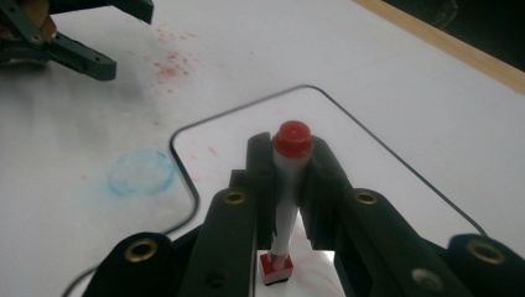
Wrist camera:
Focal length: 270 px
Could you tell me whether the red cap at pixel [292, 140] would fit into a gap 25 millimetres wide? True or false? True.
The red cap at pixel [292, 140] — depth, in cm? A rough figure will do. 8
